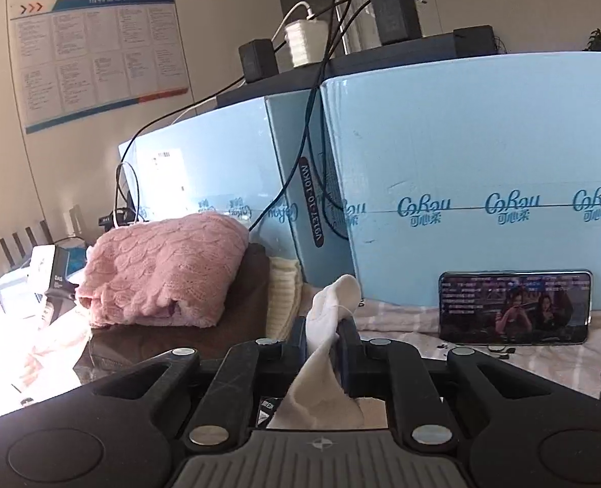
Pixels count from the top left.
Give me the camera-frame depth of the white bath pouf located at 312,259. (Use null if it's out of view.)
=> null
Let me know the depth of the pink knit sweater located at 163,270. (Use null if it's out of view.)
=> roughly 37.7 cm
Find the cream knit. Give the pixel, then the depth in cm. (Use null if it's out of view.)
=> 283,298, 44.7 cm
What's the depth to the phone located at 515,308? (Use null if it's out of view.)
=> roughly 32.5 cm
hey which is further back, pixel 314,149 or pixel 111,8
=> pixel 111,8
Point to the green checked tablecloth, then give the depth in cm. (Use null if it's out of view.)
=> null
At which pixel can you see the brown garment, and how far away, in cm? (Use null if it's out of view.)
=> 250,282, 43.3 cm
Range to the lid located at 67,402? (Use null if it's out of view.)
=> null
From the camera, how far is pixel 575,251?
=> roughly 29.5 cm
